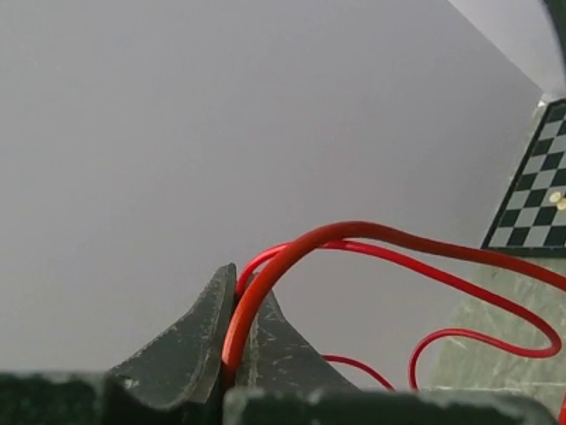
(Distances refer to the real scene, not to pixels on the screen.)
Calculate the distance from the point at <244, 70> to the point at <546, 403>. approximately 23.2 inches
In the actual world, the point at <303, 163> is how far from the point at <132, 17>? approximately 12.3 inches
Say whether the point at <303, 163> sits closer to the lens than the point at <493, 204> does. yes
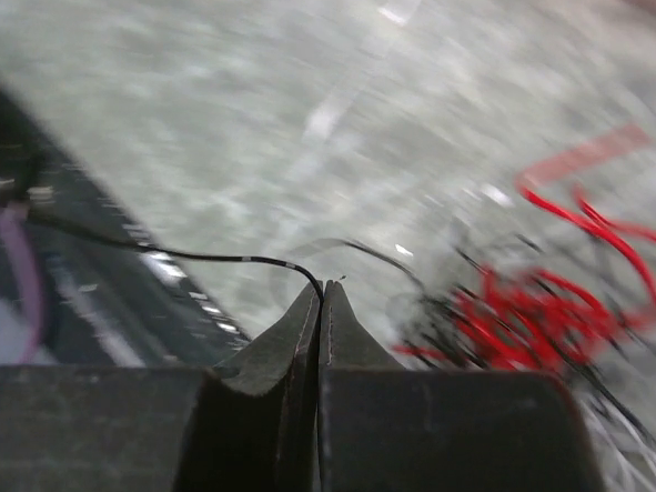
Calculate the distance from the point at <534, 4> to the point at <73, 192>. approximately 11.0 inches
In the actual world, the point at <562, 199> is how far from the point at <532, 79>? approximately 2.0 inches
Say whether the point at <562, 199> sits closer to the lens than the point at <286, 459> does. no
